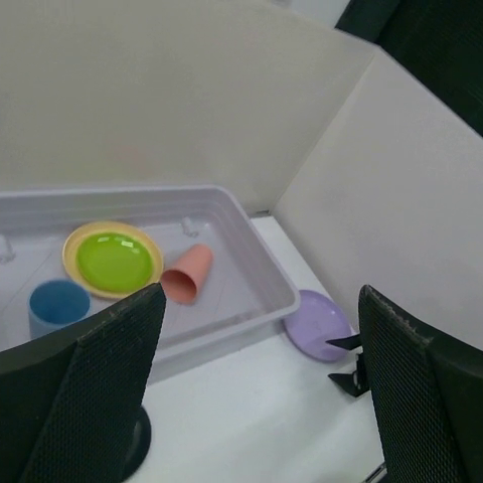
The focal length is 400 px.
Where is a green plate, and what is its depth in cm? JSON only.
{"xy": [115, 262], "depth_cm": 83.5}
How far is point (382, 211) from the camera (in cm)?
98.1
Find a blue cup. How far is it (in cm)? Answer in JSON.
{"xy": [58, 302], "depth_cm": 63.1}
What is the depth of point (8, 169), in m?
0.683
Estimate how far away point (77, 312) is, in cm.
63.5
